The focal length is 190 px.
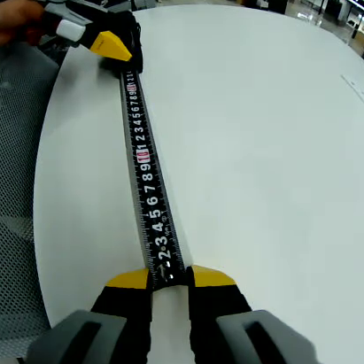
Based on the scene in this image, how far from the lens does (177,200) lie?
0.147 metres

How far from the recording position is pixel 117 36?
169 mm

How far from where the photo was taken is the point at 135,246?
13.2 centimetres

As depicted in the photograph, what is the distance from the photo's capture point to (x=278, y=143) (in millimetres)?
171

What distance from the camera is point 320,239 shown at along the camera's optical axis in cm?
13.1

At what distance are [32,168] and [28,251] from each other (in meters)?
0.110

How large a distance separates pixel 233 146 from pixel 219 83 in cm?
9.7

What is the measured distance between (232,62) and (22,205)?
336 millimetres

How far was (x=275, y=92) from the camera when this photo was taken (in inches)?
8.06

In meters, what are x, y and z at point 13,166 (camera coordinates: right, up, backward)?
(-0.196, 0.018, -0.153)

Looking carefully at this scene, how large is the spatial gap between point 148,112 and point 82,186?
9.6cm

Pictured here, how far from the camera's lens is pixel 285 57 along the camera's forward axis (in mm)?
254

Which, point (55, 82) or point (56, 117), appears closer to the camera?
point (56, 117)

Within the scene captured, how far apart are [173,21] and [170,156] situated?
0.379m

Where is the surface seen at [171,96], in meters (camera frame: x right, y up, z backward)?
(-0.011, 0.096, -0.196)

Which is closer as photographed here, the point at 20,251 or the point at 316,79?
the point at 20,251

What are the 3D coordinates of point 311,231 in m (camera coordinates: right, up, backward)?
(0.117, -0.044, -0.135)

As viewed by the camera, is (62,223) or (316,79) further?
(316,79)

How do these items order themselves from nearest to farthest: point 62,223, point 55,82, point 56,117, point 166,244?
point 166,244, point 62,223, point 56,117, point 55,82

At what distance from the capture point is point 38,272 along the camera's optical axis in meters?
0.117

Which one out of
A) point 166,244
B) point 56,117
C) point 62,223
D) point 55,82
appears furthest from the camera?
point 55,82

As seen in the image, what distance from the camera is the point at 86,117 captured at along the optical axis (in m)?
0.187

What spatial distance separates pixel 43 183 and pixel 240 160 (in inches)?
7.67
